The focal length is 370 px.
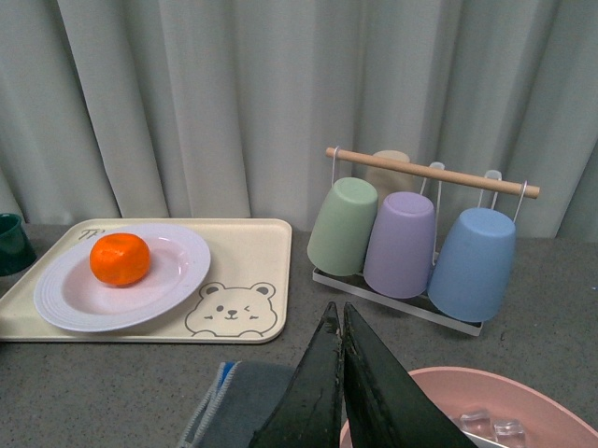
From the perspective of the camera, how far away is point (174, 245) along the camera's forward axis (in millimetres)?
574

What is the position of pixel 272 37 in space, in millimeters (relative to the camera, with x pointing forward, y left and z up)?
(496, 36, 256)

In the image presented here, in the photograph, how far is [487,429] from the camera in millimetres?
281

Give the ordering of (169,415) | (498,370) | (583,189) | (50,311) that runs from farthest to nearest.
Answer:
(583,189), (50,311), (498,370), (169,415)

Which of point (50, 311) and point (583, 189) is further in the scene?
point (583, 189)

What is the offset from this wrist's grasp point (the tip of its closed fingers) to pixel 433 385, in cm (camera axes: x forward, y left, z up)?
(19.2, -9.8, -10.1)

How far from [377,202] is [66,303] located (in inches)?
15.60

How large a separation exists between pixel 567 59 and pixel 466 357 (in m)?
0.435

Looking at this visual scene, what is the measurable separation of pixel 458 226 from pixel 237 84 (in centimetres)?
36.8

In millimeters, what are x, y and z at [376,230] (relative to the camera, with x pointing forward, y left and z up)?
(419, -86, -2)

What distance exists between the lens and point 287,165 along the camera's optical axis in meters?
0.596

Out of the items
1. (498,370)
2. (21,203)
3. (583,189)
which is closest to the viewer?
(498,370)

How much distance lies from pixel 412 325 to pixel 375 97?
0.336m

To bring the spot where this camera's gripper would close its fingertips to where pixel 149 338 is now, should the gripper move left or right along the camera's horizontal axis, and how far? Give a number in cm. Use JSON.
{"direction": "left", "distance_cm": 18.2}

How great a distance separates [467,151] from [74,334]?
610mm

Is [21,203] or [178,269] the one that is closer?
[178,269]

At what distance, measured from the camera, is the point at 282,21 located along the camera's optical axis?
0.480 meters

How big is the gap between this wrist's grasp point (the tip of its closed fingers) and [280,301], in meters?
0.406

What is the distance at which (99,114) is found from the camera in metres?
0.535

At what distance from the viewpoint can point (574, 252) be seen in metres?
0.601

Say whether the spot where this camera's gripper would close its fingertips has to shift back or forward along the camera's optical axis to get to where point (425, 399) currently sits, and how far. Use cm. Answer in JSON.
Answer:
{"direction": "back", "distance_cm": 3.5}

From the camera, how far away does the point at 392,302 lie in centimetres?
48.7

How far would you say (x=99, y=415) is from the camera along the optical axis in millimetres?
366

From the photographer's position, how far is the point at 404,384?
6.9cm

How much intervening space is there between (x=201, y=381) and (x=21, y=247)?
0.384 metres

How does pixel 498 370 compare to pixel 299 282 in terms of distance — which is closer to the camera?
pixel 498 370

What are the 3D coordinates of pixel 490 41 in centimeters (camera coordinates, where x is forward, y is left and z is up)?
(50.5, -26.1, 25.7)
